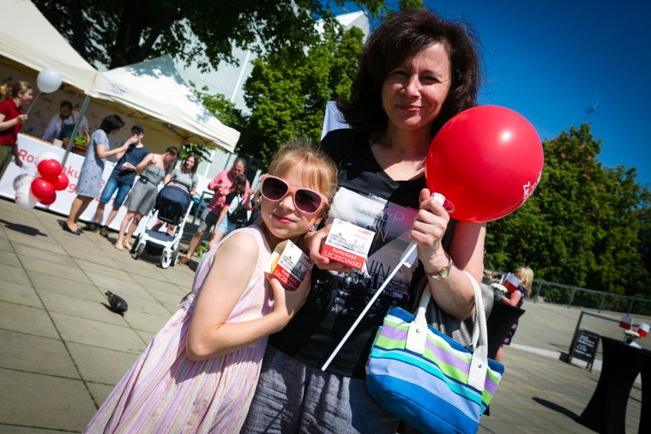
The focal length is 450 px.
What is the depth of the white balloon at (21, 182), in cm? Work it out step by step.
Edge pixels: (13, 188), (33, 176)
Real size ≈ 32.2 cm
Size in the image = √((33 - 13)² + (188 - 176)²) = 23 px
Distance = focal length × real size / size in the image = 450 × 32.2 / 23 = 630.0 cm
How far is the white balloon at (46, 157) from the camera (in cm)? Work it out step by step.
Edge pixels: (35, 162), (61, 158)
Real size ≈ 36.7 cm
Size in the image = √((61 - 35)² + (162 - 158)²) = 26 px
Distance = focal length × real size / size in the image = 450 × 36.7 / 26 = 635.2 cm
